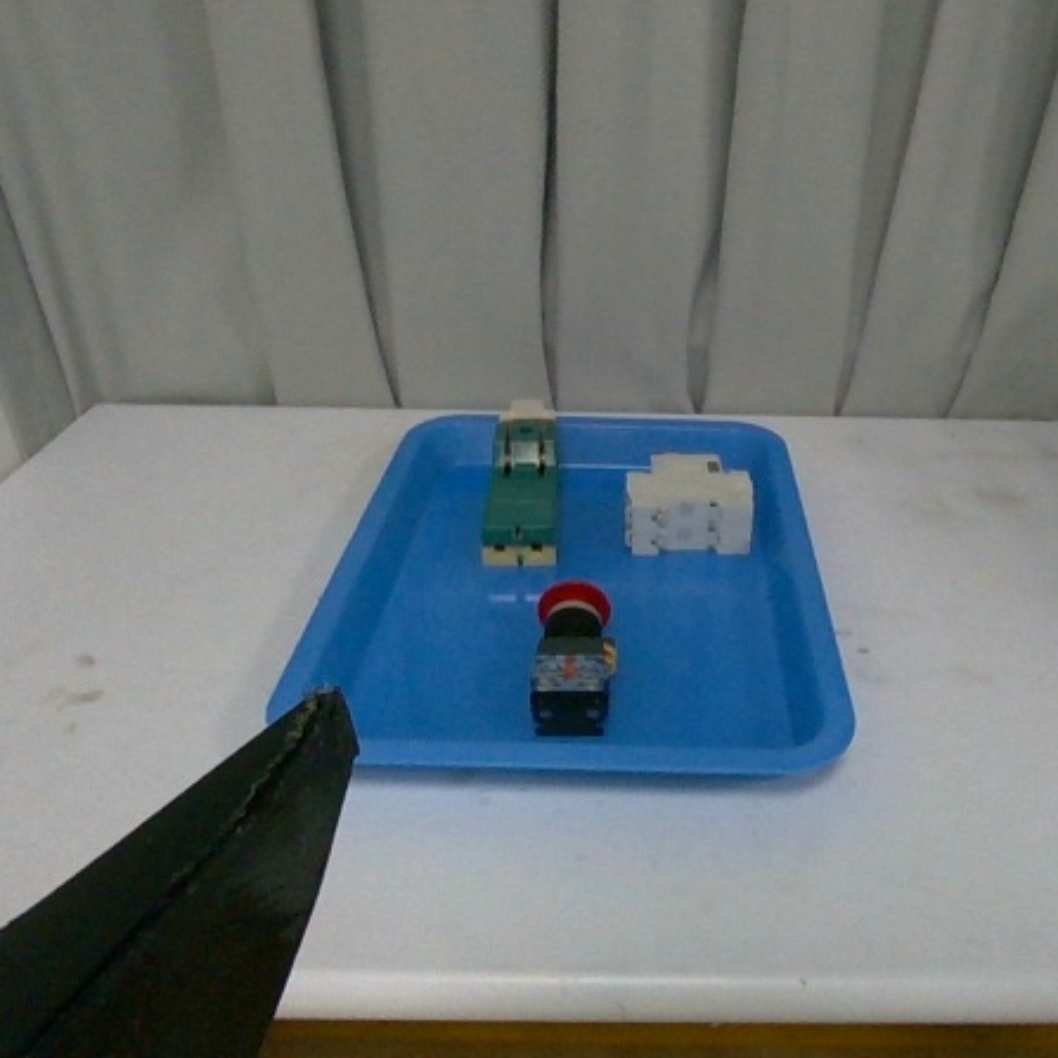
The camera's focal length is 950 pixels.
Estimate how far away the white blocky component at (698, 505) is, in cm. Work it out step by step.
Actual size: about 7.6 cm
Edge pixels: (626, 505), (751, 505)
Apparent size = 751 - 626 = 125 px
Depth = focal length * actual size / apparent size = 950 * 7.6 / 125 = 57.8 cm
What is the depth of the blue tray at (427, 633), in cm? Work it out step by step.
Actual size: about 26.2 cm
Edge pixels: (328, 587), (825, 600)
Apparent size = sqrt((825 - 328)^2 + (600 - 587)^2) = 497 px
Depth = focal length * actual size / apparent size = 950 * 26.2 / 497 = 50.1 cm
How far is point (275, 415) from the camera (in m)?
0.75
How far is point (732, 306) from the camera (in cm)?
70.2
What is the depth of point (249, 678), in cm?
49.0
